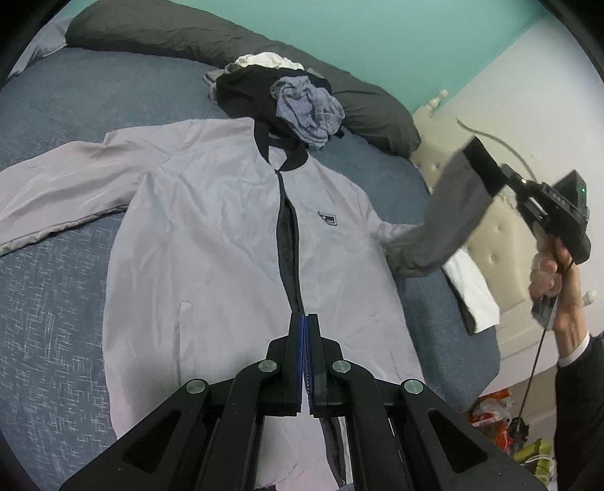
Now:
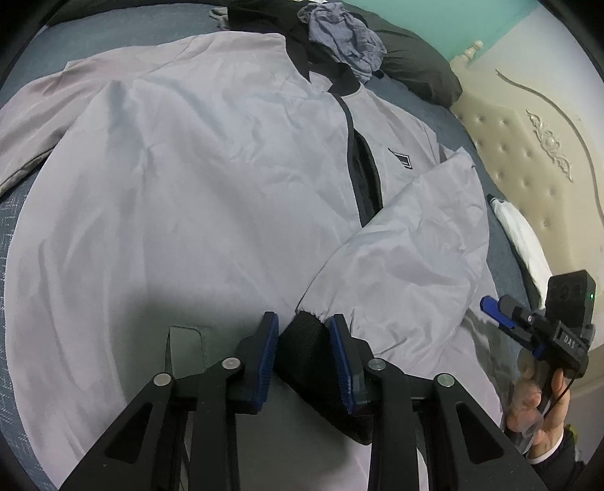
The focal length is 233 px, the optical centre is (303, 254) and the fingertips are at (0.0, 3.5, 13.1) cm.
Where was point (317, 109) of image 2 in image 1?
[261, 193]
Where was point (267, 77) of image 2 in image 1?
[235, 164]
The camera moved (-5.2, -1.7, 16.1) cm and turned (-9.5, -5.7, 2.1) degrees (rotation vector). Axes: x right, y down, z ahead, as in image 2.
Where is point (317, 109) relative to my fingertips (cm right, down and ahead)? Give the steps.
Match in image 1: (261, 193)
Lens distortion: too large to triangulate
Depth by eye ≈ 21.4 cm
Right of the camera ≈ 1.5 cm
Down from the camera ≈ -15.5 cm
Offset = (right, down, depth) - fingertips = (1.5, -15.5, 21.4) - (0.0, 3.5, 13.1) = (1.5, -19.0, 8.3) cm
Between the fingers? no
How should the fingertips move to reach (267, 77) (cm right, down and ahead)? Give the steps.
Match in image 1: (235, 164)
Lens distortion: too large to triangulate
Depth by eye ≈ 21.5 cm
Right of the camera ≈ -4.2 cm
Down from the camera ≈ -21.0 cm
Offset = (right, down, depth) - fingertips = (-4.2, -21.0, 21.5) - (0.0, 3.5, 13.1) = (-4.2, -24.5, 8.4) cm
Between the fingers? no
